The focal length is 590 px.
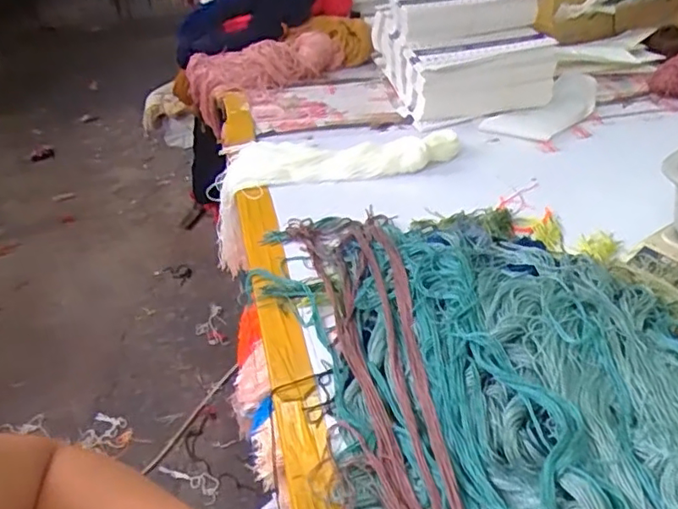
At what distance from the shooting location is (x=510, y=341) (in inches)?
17.82

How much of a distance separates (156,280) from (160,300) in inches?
3.07

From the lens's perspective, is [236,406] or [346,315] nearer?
[346,315]

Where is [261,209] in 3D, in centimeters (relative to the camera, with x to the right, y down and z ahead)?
(-10.4, -6.0, 79.2)

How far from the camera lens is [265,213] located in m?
0.797

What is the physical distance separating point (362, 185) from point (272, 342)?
1.061 ft

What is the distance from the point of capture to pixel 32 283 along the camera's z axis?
1.617m

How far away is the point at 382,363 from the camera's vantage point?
51.7 centimetres

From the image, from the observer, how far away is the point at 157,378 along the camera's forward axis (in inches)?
52.87

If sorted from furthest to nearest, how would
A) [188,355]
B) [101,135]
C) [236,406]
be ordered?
[101,135], [188,355], [236,406]

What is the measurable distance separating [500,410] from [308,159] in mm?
483

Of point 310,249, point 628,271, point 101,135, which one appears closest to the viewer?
point 628,271

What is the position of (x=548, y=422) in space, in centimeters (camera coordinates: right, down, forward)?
(14.7, 11.7, 41.4)

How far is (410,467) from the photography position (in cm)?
44.6

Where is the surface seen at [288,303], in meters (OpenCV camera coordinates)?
(-0.052, 0.051, 0.607)

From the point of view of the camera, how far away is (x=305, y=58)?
105.3 cm

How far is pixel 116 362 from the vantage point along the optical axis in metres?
1.366

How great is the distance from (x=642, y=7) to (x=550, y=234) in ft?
2.642

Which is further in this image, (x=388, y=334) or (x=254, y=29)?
(x=254, y=29)

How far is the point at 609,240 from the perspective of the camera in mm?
712

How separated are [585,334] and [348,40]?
81.9 cm

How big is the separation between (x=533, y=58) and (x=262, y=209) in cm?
52.4

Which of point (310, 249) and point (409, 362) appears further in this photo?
point (310, 249)
